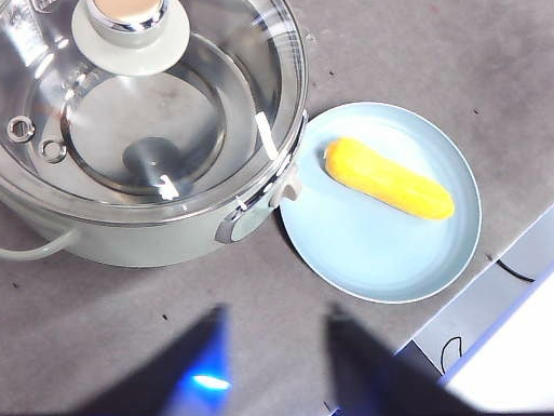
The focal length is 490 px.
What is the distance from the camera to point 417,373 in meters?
0.091

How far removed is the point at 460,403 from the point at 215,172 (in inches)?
13.18

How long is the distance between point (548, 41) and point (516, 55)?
49 millimetres

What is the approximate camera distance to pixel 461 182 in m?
0.483

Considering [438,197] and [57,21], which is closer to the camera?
[57,21]

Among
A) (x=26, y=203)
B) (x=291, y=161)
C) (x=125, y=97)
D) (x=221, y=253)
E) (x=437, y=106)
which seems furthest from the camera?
(x=437, y=106)

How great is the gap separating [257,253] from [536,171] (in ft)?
1.021

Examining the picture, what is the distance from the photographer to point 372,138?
0.494 m

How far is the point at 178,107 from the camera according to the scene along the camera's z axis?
41.7cm

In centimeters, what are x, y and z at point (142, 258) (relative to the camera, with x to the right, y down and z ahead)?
(-10.0, 3.8, 36.1)

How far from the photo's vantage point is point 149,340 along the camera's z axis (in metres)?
0.413

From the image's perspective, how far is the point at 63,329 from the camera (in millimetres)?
406

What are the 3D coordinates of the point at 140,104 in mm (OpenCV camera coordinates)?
(-112, -85, 407)

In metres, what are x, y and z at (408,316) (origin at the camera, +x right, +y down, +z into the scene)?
(0.122, 0.100, 0.453)

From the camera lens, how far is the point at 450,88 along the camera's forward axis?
53.9cm

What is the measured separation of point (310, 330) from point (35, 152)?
26.5 cm

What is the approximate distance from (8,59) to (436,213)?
0.373 metres

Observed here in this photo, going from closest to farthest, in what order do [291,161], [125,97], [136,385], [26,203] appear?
[136,385], [26,203], [291,161], [125,97]

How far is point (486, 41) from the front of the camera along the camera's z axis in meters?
0.565

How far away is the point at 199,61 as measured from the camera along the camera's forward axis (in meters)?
0.429

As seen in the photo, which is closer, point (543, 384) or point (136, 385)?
point (136, 385)

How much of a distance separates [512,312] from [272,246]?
24.1 centimetres

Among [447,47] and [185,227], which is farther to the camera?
[447,47]
